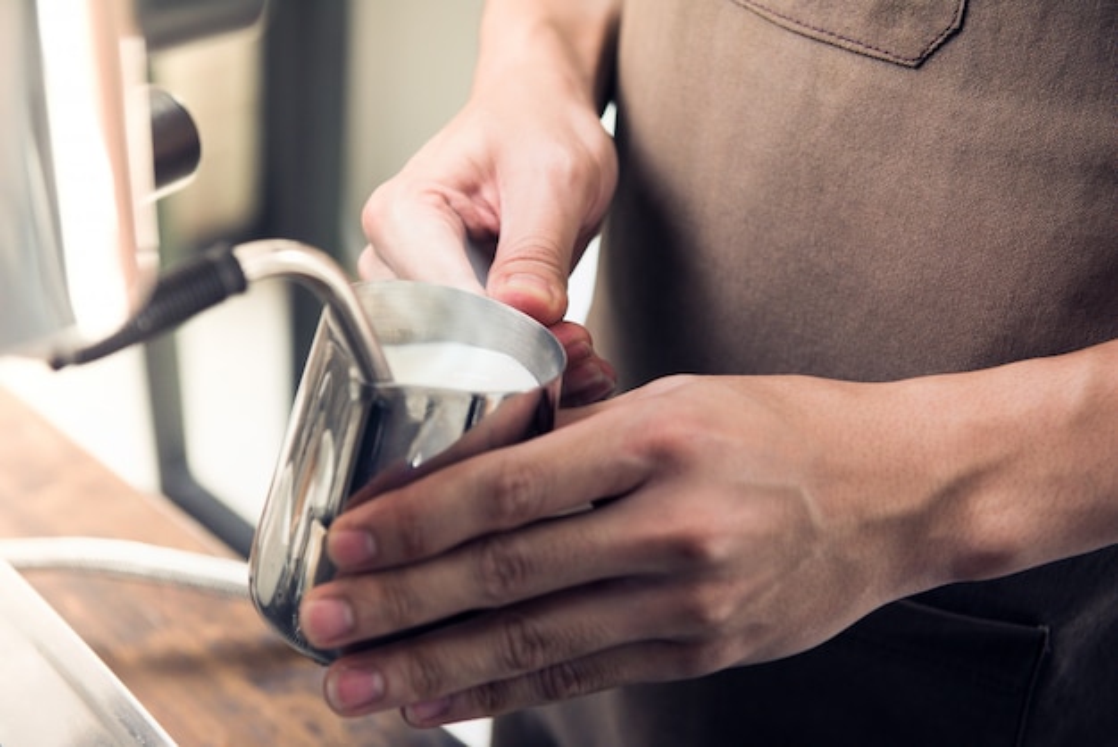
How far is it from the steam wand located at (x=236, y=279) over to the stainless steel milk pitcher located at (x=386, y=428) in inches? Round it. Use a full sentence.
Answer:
A straight line from the steam wand located at (x=236, y=279) to the stainless steel milk pitcher located at (x=386, y=428) would be 3 inches long.
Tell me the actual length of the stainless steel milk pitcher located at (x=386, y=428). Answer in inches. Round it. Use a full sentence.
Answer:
A ruler laid along the stainless steel milk pitcher located at (x=386, y=428) would read about 5 inches.
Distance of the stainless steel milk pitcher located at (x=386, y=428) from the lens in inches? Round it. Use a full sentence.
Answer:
The stainless steel milk pitcher located at (x=386, y=428) has a depth from the camera of 22 inches.
